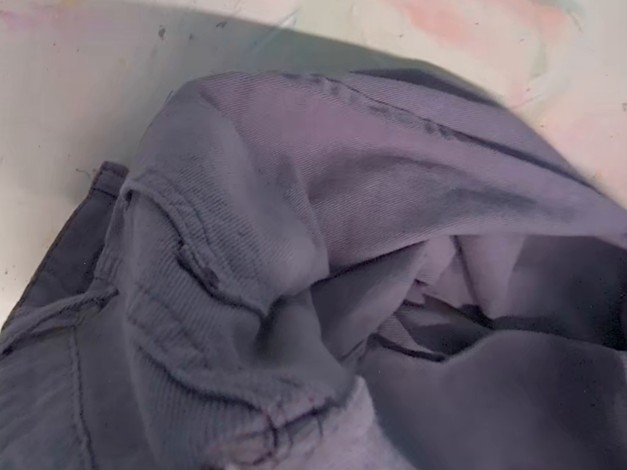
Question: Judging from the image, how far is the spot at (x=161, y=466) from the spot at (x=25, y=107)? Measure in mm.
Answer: That's roughly 279 mm.

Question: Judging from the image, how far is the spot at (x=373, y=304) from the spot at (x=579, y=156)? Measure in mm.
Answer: That's roughly 226 mm.

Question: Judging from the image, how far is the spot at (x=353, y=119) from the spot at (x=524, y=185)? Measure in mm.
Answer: That's roughly 125 mm.

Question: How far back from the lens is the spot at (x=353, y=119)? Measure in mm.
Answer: The spot at (x=353, y=119) sits about 311 mm away.

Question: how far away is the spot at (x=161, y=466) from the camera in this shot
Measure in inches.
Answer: The depth is 3.8 in.

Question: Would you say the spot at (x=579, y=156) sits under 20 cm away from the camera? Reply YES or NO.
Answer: NO.

